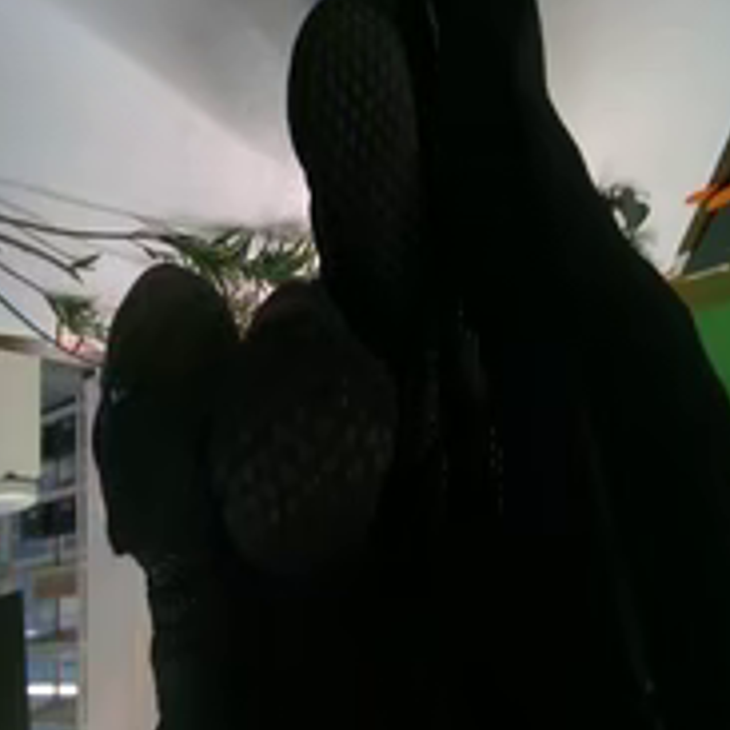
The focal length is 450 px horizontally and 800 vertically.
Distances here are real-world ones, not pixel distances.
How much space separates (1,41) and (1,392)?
7.014ft

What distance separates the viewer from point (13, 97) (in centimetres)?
10.9

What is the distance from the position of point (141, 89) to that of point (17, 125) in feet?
0.108

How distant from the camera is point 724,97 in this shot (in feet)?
0.484

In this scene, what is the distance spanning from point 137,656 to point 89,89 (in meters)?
3.389

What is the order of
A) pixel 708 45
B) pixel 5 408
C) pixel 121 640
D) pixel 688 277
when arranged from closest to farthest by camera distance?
pixel 708 45
pixel 688 277
pixel 5 408
pixel 121 640

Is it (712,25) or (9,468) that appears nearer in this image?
(712,25)

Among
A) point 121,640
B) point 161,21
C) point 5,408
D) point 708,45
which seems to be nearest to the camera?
point 161,21

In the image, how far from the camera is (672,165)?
0.593 feet

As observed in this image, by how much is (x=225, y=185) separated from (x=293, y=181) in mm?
22

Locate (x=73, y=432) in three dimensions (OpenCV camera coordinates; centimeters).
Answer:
(-244.1, 31.7, 384.5)

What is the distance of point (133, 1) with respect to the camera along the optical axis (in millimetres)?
94

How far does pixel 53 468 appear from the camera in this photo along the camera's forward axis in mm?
3892

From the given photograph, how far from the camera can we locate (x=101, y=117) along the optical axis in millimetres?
118

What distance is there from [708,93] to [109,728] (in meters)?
3.656

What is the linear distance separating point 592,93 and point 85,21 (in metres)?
0.138

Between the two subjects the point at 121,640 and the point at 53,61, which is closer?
the point at 53,61

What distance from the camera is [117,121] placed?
120 millimetres

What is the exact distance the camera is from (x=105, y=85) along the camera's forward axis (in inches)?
4.33

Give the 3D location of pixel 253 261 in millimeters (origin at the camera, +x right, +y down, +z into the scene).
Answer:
(-46, -24, 185)

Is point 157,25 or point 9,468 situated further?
point 9,468

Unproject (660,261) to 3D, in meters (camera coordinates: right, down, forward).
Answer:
(0.190, -0.038, 0.282)

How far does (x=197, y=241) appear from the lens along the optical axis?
173mm
